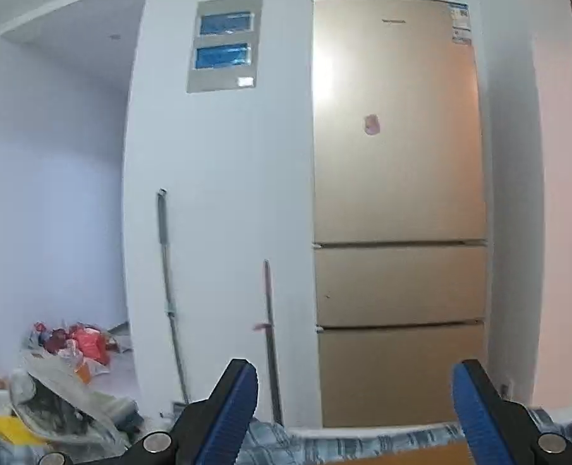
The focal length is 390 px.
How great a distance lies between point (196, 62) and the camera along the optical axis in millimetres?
1692

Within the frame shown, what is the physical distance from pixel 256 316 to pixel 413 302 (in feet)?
2.590

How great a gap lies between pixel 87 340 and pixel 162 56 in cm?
206.0

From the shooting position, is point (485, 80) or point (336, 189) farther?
point (485, 80)

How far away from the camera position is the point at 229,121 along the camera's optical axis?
5.500 feet

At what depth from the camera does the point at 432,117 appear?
107.5cm

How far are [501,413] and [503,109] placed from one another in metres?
1.668

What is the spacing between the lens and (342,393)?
1.114 metres

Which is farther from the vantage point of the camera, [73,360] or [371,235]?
[73,360]

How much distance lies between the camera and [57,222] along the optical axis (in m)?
2.820

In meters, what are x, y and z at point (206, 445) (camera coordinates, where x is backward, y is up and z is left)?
(-0.070, -0.043, 0.018)

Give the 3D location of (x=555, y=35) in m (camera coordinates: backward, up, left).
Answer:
(-1.068, 0.788, -0.966)

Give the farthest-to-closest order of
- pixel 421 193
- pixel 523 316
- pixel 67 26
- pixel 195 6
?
1. pixel 67 26
2. pixel 195 6
3. pixel 523 316
4. pixel 421 193

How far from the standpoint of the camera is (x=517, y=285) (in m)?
1.304

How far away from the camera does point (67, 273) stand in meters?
2.919

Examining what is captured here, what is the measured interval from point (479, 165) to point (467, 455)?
925mm

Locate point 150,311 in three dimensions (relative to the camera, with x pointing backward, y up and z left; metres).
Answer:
(-1.737, -0.357, 0.649)

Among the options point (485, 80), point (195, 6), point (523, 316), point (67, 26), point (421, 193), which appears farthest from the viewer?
point (67, 26)

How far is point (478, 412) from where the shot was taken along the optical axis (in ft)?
0.270

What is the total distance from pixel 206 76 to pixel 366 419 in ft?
5.138

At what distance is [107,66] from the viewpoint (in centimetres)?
293.2

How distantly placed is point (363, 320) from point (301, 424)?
0.851m
